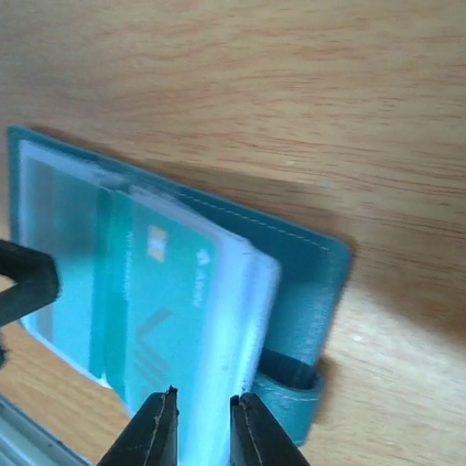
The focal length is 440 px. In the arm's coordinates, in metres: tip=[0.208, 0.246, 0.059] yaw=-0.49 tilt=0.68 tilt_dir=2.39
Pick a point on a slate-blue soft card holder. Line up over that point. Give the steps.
Slate-blue soft card holder: pixel (315, 259)
Going straight down, the gripper lands at: (295, 342)
Offset right in the picture: about 0.004 m
Offset up in the picture: about 0.026 m
Picture right, in the arm's axes = (cos(yaw), sin(yaw)) = (cos(-0.49), sin(-0.49)) = (0.882, -0.471)
Picture up, in the arm's axes = (-sin(yaw), cos(yaw)) = (0.471, 0.882)
Move = offset right * picture right + offset up * picture up = 0.004 * (0.882, -0.471) + 0.026 * (0.471, 0.882) = (0.016, 0.021) m
New position = tip + move = (0.208, 0.246) + (0.016, 0.021) = (0.224, 0.267) m
Distance to move = sqrt(0.016^2 + 0.021^2) = 0.026 m
Lined up before moving (within 0.02 m)? 0.026 >= 0.02, so no
